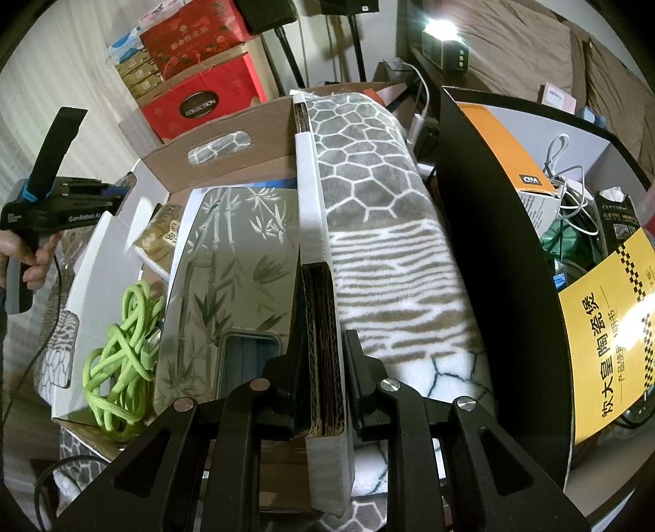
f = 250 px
How far is the point at (387,385) from me, looking through this camera?
Options: 0.024 m | 0.014 m | 0.075 m | 0.043 m

0.075 m

I'd like the distance from the camera to the point at (334,95).
Options: 0.133 m | 0.283 m | 0.600 m | 0.063 m

0.283 m

In this picture, how far from the camera is the point at (293,239)?
Options: 0.146 m | 0.266 m

0.146 m

How far into the scene is the point at (470,373), counting from the camera?
Options: 0.174 m | 0.106 m

0.106 m

What's the camera depth reading for the point at (244,62)?
Options: 0.421 m | 0.948 m | 0.281 m | 0.632 m

0.421 m

what is distance between the point at (293,239) and the point at (334,95)
Options: 0.177 m | 0.389 m | 0.578 m | 0.262 m

0.262 m

Which one is farther, camera-wise: the point at (301,102) or the point at (355,370)?
Options: the point at (355,370) | the point at (301,102)

the point at (301,102)

